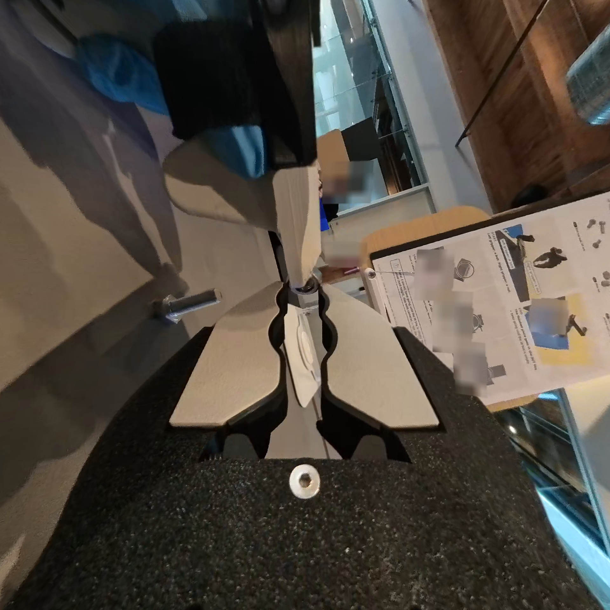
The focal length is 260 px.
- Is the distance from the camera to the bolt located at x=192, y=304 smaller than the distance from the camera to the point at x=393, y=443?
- no
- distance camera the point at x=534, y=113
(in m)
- 2.9 metres
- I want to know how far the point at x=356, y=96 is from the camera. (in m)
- 4.1 metres
